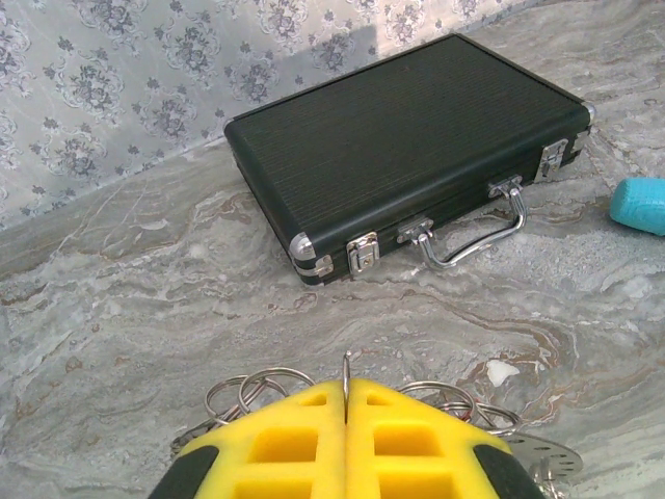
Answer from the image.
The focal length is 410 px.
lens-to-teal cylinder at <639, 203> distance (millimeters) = 320
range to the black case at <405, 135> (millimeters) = 365
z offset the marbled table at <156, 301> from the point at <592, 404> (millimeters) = 103
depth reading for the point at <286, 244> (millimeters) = 322
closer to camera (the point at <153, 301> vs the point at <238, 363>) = point at <238, 363>
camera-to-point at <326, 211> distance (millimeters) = 320
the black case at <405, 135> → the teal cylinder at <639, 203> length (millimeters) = 196
